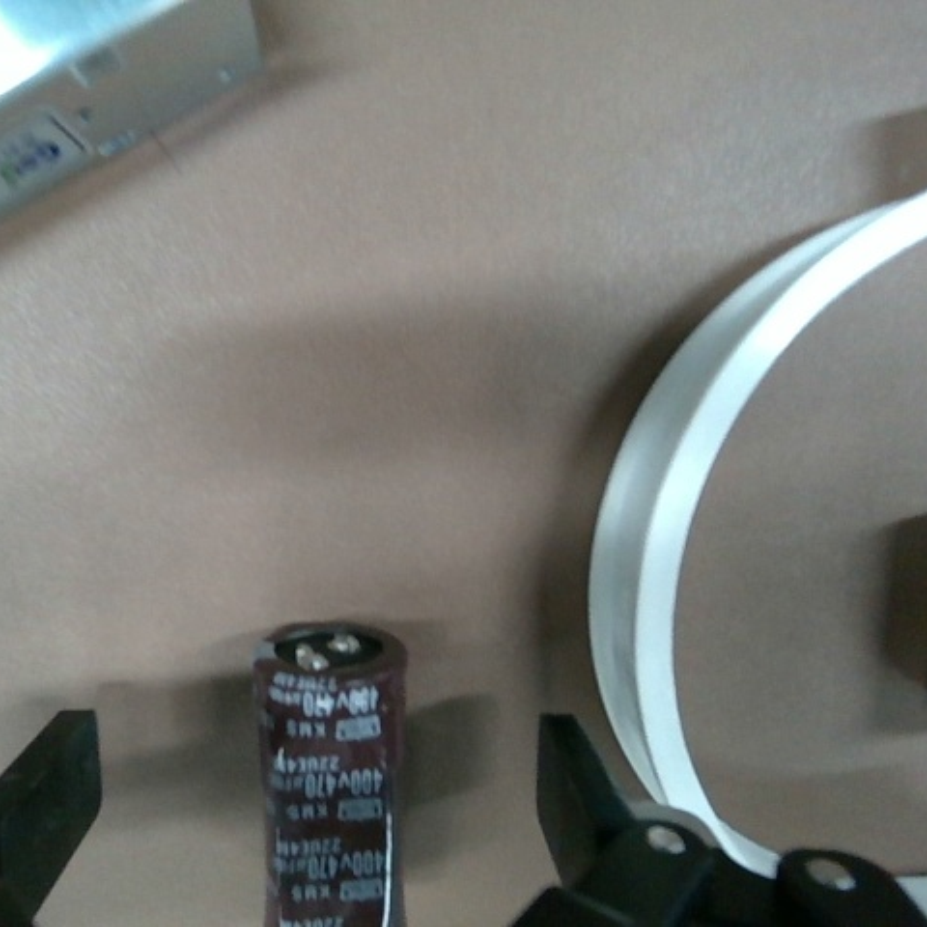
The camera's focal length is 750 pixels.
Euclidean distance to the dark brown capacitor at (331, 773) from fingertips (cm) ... 4
